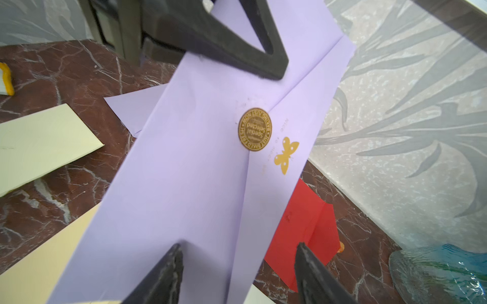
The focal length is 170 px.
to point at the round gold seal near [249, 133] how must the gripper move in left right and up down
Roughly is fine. 0 in right, then 2 in up
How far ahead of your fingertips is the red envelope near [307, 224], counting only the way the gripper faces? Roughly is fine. ~9 in
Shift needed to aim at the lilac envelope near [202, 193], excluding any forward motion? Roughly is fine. 1 in left, then 1 in up
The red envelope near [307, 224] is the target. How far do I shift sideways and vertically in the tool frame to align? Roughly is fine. 6 in right, then 9 in down
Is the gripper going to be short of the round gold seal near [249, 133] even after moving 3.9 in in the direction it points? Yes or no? no
